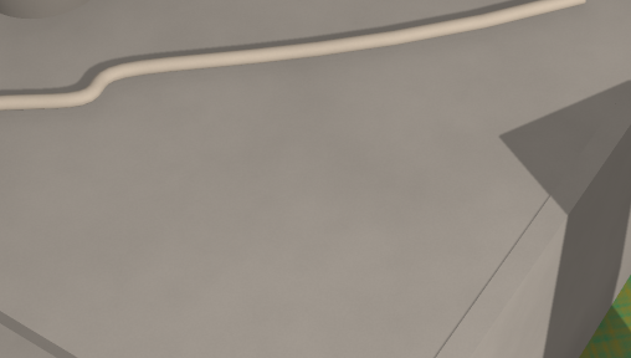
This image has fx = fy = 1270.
Input: Estimate depth: the spot at (x=569, y=308). Round it. Spell it out.
Output: Fifty-five centimetres.
Input: What's the distance to the spot at (x=317, y=208) from the camera position? Round it. Spell it out.
Output: Forty-eight centimetres.
Input: I want to know how far the spot at (x=509, y=203) is from the camera. Round it. Spell it out.
Output: Forty-eight centimetres.
Input: What depth would a depth sensor at the camera report for the spot at (x=241, y=30)? Round it. Spell it out.
Output: Fifty-five centimetres.
Input: Given 25 centimetres, is the spot at (x=172, y=78) nearer the camera than that?
Output: No.
Input: Guess how far the spot at (x=123, y=131) is from the lens. Round it. Spell it out.
Output: Fifty-one centimetres.
Input: What's the distance from my viewpoint to the spot at (x=445, y=59)? Round it. Spell it out.
Output: Fifty-four centimetres.
